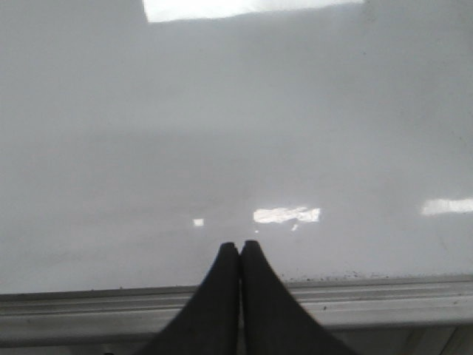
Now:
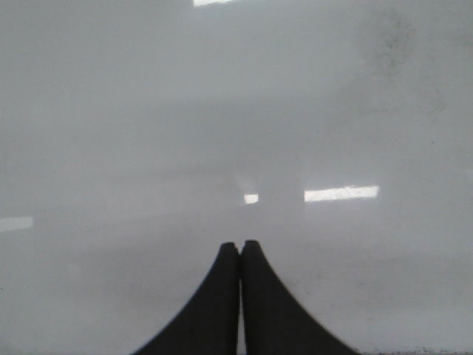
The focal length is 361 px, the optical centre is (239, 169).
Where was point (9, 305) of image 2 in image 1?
out of view
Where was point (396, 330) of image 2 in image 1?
[326, 260]
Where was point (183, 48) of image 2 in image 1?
out of view
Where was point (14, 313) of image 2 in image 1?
out of view
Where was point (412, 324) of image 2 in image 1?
[343, 254]
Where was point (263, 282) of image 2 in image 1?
on the gripper
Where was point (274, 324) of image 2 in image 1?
on the gripper
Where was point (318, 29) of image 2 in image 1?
out of view
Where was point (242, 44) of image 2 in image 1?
out of view
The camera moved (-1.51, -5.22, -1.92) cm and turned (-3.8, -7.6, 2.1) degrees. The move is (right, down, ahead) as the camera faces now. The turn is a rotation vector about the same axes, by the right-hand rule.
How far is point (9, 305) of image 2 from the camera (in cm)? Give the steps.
In image 1: out of view, so can't triangulate
Estimated depth ≈ 20.9 cm
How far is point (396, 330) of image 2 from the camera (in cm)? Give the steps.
In image 1: (326, 260)
Lens distortion: small
Corrected for the turn = (326, 260) rotated by (3.8, 7.6, -2.1) degrees = (380, 234)
Parallax in y = 234 − 330 = -96 px
Pixels from centre = 234 − 169 = 65 px
Depth = (focal length × move down − pixels from centre × move ahead) / parallax = (361 × (-5.22) − 65 × (-1.92)) / (-96) = (-1884.42 − (-124.8)) / (-96) = -1759.62 / (-96) = 18.3 cm
